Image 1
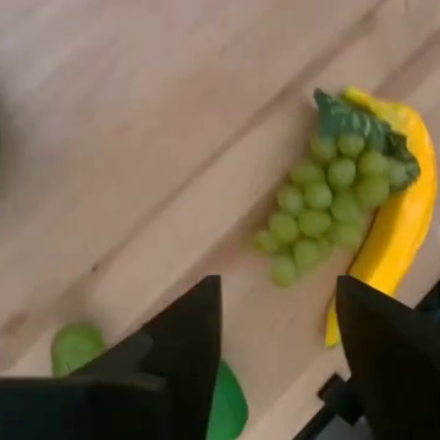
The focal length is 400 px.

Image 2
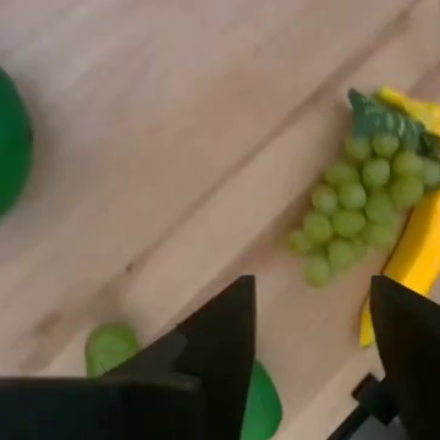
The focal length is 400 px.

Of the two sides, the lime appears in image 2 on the left.
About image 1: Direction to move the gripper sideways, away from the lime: right.
